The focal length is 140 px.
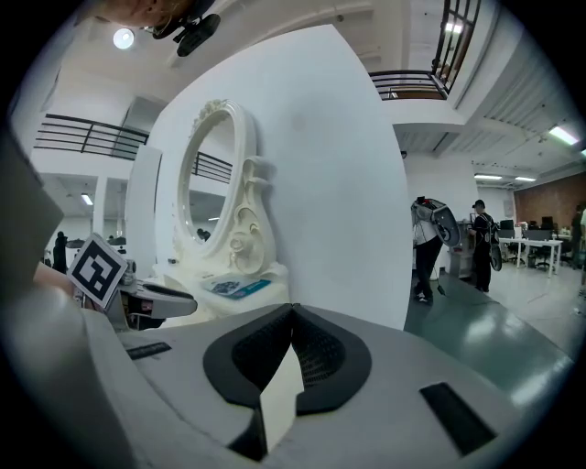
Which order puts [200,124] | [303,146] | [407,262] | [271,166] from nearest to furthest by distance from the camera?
[407,262] < [303,146] < [271,166] < [200,124]

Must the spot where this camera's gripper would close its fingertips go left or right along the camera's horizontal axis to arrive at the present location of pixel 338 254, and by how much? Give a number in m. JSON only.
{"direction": "right", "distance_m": 0.106}

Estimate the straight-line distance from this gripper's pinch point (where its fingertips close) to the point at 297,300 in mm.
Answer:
264

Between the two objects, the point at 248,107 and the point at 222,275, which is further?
the point at 248,107

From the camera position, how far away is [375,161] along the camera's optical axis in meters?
0.260

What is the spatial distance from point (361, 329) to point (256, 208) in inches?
12.66

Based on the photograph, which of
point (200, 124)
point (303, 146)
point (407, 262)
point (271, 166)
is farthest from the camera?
point (200, 124)

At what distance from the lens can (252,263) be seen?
0.346 metres

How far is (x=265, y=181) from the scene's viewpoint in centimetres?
35.3

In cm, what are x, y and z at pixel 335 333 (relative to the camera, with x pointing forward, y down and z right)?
(6.7, 5.7, 2.3)

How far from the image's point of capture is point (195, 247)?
0.473 meters

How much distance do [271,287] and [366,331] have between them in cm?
25.4

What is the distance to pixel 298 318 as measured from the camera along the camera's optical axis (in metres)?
0.096

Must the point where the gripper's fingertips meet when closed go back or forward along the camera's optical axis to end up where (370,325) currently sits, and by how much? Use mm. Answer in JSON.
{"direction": "back", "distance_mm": 33}

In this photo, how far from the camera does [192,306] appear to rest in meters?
0.174

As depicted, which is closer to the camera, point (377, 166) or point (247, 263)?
point (377, 166)

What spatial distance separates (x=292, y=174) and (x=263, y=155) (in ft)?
0.423

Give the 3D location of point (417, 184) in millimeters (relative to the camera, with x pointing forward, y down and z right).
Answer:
(2184, -1001, 2507)

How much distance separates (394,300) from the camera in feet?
0.811

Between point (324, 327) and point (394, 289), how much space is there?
271 millimetres

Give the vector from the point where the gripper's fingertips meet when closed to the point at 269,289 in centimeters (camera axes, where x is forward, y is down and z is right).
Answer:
(17.7, 6.9, -4.6)

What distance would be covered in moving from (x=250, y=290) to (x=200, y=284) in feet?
0.470

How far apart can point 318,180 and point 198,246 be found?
0.483 metres

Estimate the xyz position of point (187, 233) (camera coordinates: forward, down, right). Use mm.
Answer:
(525, -2, -477)

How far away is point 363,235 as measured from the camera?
0.913 ft

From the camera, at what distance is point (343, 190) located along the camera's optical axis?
292 mm

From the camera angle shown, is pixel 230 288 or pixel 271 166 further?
pixel 271 166
